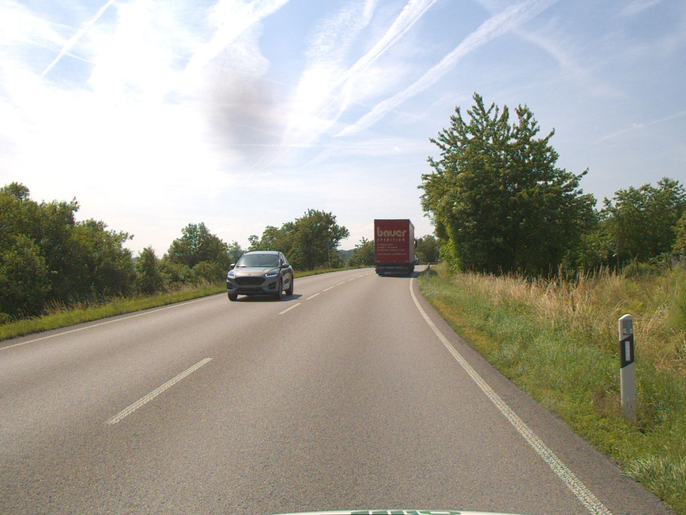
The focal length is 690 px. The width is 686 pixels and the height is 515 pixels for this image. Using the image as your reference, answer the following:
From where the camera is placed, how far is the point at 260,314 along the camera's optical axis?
17886 mm

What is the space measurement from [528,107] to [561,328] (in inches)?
960

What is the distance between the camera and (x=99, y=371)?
9194mm

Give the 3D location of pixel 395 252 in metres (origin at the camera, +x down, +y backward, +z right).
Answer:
(-0.31, -48.99, 3.72)

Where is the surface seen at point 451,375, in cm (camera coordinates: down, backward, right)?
(144, -884, 139)

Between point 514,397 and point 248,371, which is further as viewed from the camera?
point 248,371

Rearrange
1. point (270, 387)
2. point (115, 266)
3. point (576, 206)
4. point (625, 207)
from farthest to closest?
point (625, 207), point (576, 206), point (115, 266), point (270, 387)

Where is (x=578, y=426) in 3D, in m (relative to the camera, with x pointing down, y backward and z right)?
(1.46, -6.20, 2.13)

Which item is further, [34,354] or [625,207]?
[625,207]

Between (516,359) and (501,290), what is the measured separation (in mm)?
10299

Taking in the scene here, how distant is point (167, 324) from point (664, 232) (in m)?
51.4

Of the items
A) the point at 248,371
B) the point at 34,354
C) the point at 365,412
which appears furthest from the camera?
the point at 34,354

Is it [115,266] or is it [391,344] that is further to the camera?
[115,266]

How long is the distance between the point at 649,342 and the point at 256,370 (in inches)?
231

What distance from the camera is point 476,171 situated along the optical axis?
33.8 metres

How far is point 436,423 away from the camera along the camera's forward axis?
6392 mm

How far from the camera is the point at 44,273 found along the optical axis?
80.1 ft

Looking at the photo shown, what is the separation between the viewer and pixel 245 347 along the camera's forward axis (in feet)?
37.6

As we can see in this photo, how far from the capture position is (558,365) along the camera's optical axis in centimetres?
834

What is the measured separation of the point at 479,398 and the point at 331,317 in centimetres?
995

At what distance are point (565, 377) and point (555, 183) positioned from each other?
29.6m

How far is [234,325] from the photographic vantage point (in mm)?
15149

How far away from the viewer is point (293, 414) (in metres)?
6.67
